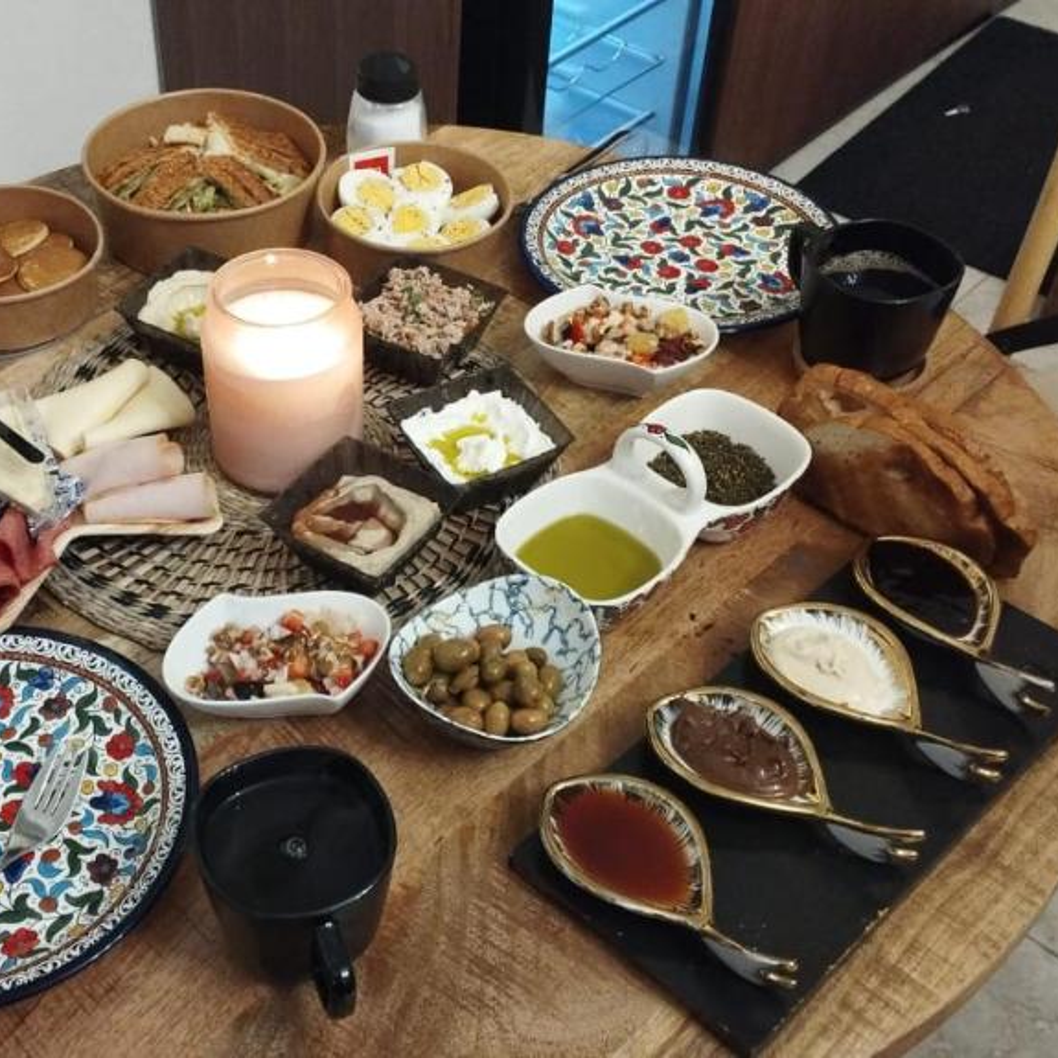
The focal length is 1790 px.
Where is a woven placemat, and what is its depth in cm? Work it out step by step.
Location: (243, 543)
Opposite edges: (59, 562), (510, 501)
Size in the image = √((510 − 59)² + (562 − 501)²) = 455 px
Real size ≈ 28.9 cm
Depth = focal length × real size ÷ size in the image = 1790 × 28.9 ÷ 455 = 113.7 cm
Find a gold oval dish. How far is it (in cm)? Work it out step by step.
Location: (803, 766)
Opposite edges: (657, 701), (915, 860)
Size in the image = √((915 − 657)² + (860 − 701)²) = 303 px
Real size ≈ 16.6 cm
Depth = focal length × real size ÷ size in the image = 1790 × 16.6 ÷ 303 = 98.1 cm
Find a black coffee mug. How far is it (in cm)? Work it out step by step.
Location: (299, 865)
Opposite edges: (278, 749), (330, 1014)
Size in the image = √((330 − 278)² + (1014 − 749)²) = 270 px
Real size ≈ 13.8 cm
Depth = focal length × real size ÷ size in the image = 1790 × 13.8 ÷ 270 = 91.5 cm
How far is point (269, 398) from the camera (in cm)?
114.1
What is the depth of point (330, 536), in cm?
110.6
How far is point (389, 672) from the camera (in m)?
1.05
